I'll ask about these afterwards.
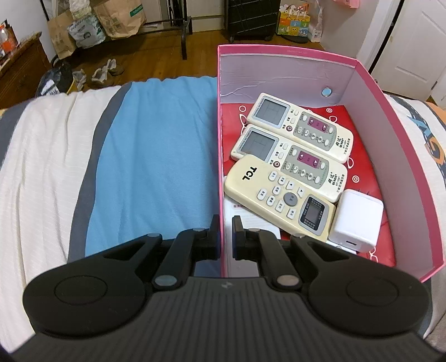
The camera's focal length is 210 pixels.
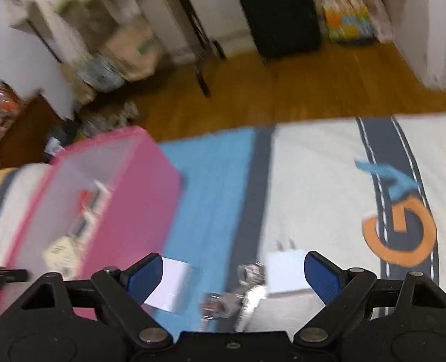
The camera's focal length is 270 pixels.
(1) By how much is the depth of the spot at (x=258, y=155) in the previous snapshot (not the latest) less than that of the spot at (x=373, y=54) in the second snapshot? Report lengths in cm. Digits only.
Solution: 87.3
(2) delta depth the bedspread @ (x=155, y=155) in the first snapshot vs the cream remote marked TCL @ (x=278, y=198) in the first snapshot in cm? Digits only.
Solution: 6.6
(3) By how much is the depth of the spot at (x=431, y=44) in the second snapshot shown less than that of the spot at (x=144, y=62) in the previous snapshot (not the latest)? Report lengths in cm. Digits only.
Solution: 35.3
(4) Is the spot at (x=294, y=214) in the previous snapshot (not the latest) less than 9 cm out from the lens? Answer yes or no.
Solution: No.
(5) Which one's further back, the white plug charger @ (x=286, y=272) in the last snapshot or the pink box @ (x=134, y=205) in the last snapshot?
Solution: pink box
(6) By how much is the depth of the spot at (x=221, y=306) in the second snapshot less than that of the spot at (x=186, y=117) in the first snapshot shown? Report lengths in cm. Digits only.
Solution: 5.5
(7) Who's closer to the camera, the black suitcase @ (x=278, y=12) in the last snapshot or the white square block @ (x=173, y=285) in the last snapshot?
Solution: white square block
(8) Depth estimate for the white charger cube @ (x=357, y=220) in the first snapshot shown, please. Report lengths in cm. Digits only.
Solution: 17.3
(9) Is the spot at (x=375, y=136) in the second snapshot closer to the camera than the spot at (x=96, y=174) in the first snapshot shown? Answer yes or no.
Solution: No.
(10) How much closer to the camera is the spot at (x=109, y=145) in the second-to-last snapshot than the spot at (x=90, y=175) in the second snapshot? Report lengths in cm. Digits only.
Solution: 14.8
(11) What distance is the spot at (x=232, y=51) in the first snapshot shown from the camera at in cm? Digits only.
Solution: 22.2
